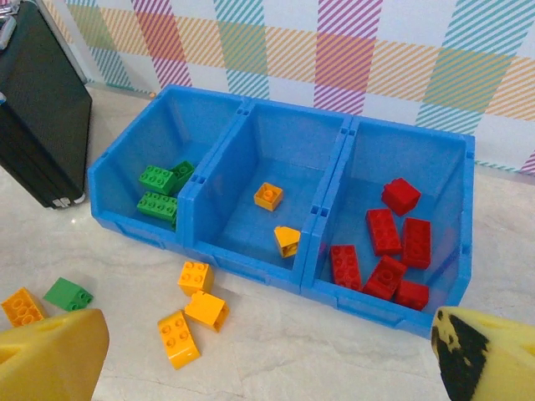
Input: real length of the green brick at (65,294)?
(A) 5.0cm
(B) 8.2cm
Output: (A) 5.0cm
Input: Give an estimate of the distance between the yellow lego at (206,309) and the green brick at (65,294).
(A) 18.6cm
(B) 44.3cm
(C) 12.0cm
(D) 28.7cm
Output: (A) 18.6cm
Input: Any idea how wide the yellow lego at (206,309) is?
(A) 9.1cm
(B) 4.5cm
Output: (B) 4.5cm
